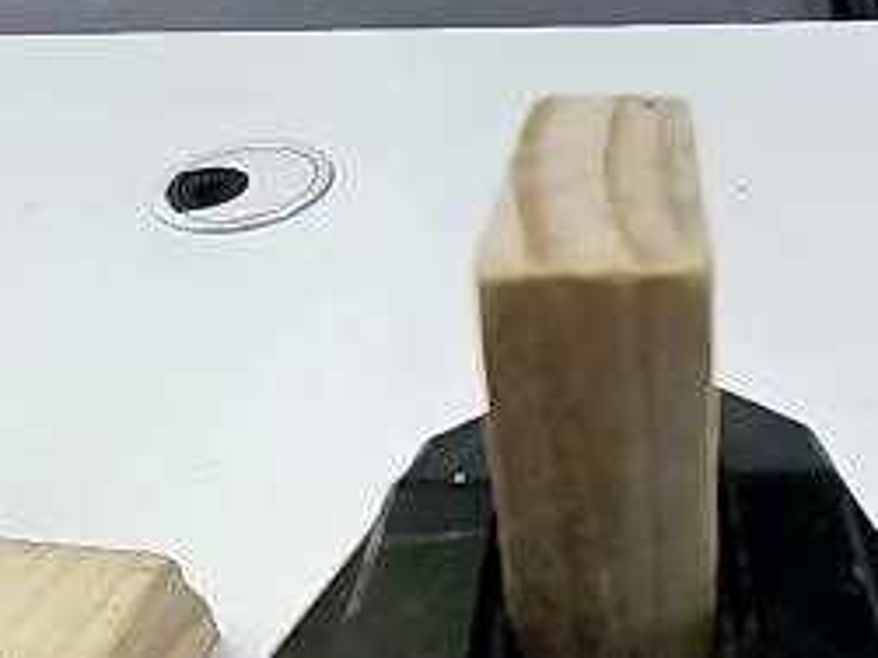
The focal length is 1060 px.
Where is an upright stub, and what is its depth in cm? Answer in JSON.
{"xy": [603, 281], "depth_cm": 5.8}
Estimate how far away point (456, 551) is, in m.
0.069
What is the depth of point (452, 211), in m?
0.344
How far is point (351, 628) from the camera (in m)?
0.064
